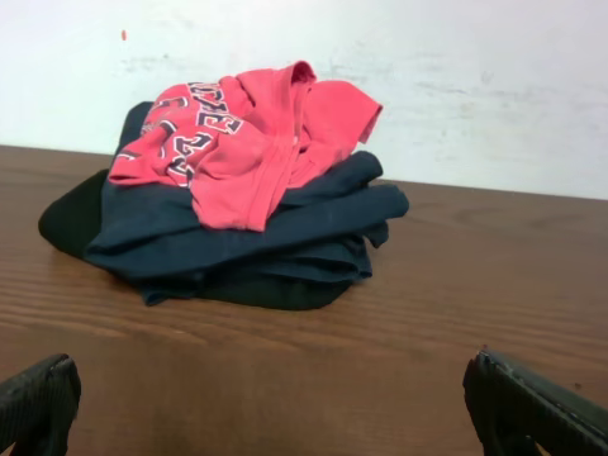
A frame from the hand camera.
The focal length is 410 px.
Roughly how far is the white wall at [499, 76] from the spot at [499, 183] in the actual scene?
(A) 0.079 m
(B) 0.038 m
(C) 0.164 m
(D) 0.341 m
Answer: C
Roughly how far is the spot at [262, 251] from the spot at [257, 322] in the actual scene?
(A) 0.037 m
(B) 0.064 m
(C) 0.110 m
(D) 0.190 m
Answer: B
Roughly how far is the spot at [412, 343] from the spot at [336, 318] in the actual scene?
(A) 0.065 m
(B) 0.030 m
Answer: A
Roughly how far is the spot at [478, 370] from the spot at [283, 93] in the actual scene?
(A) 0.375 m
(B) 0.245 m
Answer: A
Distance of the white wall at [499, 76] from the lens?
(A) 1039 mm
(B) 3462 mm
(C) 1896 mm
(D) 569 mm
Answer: D
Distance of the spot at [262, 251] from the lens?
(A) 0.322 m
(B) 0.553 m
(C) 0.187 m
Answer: A
